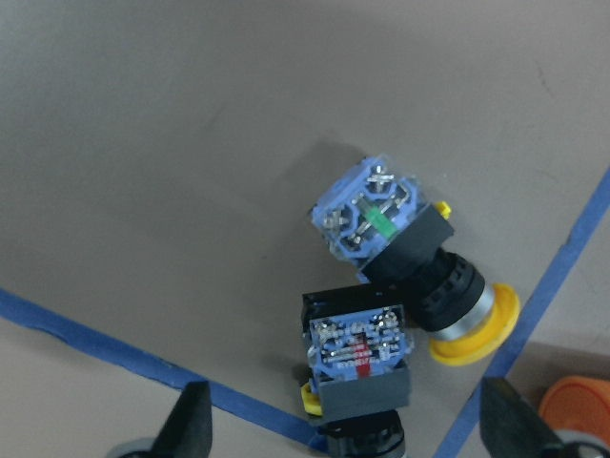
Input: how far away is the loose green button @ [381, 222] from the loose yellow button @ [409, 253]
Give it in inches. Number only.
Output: 0.5
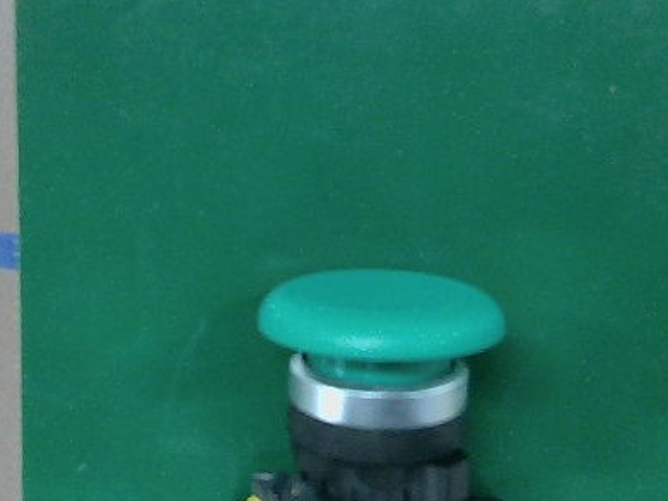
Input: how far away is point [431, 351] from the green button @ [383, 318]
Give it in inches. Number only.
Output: 0.3
